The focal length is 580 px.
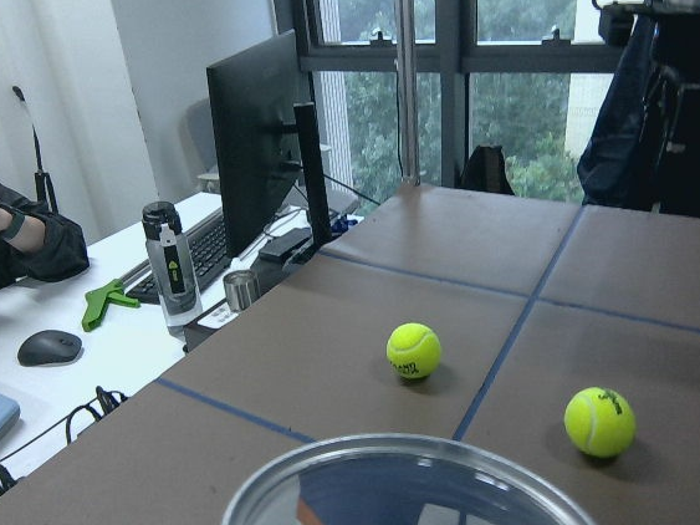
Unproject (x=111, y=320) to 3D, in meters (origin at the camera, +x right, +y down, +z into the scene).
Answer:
(-0.457, 0.111, 1.116)

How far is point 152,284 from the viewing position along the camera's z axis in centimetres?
121.5

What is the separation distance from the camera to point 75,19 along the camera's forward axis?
2.117 meters

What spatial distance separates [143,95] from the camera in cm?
219.7

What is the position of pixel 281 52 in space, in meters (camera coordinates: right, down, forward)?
(-0.137, -0.422, 1.173)

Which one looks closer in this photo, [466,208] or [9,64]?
[466,208]

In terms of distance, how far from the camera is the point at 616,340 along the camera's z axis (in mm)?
767

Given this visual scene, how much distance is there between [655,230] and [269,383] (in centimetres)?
76.3

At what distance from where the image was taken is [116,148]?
232.5cm

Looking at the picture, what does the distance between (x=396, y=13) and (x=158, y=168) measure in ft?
4.643

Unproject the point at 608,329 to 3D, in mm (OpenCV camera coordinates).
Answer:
(357, 92, 791)

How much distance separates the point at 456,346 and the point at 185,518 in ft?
1.313

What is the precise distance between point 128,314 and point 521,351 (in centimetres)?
75.3

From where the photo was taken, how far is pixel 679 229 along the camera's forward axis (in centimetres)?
104.7

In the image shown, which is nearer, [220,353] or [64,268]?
[220,353]

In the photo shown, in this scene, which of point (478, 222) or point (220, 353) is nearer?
point (220, 353)

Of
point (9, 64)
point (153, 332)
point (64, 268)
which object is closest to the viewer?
point (153, 332)

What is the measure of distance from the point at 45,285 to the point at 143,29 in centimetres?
127.9

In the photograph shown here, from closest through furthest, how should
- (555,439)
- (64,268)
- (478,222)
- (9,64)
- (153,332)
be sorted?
(555,439) < (153,332) < (478,222) < (64,268) < (9,64)

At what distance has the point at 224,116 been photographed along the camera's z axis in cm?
92.2

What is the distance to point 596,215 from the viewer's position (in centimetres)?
112.6

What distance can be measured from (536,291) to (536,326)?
98mm

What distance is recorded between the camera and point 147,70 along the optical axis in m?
2.198
